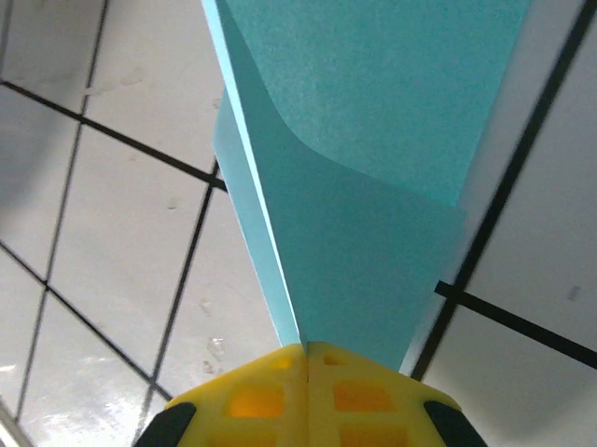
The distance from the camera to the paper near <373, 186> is 11.5 cm.
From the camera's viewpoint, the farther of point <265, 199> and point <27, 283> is point <27, 283>.
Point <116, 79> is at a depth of 18.0 cm.
